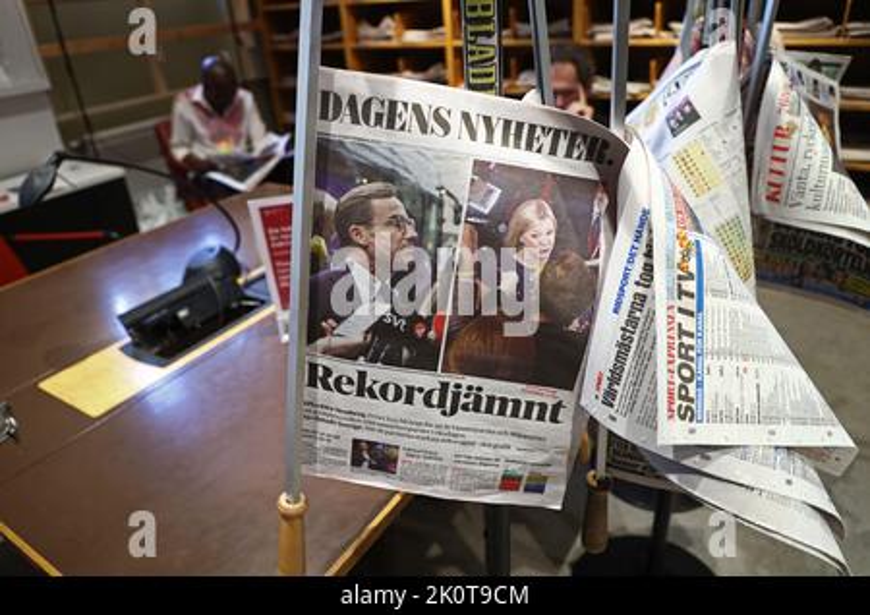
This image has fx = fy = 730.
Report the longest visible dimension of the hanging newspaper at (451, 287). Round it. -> Around 15 inches.
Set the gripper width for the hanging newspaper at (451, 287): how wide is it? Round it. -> Around 10 inches.
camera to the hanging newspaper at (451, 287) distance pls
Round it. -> Around 27 inches.
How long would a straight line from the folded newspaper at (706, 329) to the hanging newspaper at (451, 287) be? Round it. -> Around 9 inches.
